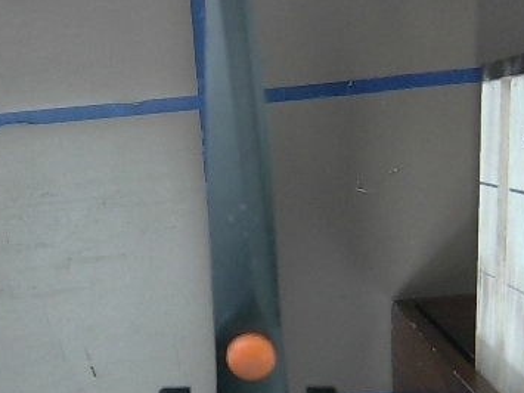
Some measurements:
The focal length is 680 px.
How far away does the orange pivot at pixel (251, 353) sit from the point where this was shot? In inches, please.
5.6
